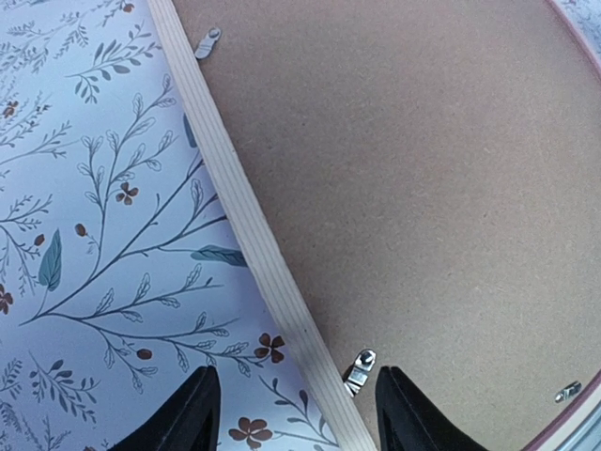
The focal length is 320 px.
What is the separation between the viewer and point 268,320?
0.461ft

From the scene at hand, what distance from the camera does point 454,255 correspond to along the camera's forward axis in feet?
0.474

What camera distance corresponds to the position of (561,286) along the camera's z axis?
0.462 feet

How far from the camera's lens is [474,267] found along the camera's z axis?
143 millimetres

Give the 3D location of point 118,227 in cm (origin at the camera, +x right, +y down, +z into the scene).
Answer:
(-8.9, 0.3, 14.2)

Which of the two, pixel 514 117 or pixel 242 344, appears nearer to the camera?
pixel 242 344

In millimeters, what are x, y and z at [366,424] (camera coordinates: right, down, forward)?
(34, 99, 132)

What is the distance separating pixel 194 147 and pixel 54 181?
87 millimetres

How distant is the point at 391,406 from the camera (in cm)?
7.9

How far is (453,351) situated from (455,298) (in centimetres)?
2.7

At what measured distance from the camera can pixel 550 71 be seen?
17.1 centimetres

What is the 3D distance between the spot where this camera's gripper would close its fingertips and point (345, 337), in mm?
49

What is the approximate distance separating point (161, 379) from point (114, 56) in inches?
7.29

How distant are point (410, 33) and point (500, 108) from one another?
7.2cm

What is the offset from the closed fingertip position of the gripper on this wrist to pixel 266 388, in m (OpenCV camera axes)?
(-0.015, 0.026, 0.042)

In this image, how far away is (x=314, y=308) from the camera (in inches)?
5.50

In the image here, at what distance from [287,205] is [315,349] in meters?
0.066

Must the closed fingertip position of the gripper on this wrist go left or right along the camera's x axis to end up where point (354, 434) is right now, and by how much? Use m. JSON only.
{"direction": "right", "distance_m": 0.026}

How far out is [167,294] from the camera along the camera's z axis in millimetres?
139

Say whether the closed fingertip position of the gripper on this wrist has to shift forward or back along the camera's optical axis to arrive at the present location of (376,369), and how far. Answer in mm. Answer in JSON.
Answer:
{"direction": "forward", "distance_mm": 42}

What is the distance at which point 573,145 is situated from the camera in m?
0.161

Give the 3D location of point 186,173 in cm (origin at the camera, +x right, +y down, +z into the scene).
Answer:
(-5.4, -2.3, 14.9)

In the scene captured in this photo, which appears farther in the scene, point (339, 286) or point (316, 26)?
point (316, 26)

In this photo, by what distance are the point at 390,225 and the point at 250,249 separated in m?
0.066

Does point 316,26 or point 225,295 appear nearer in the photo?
point 225,295
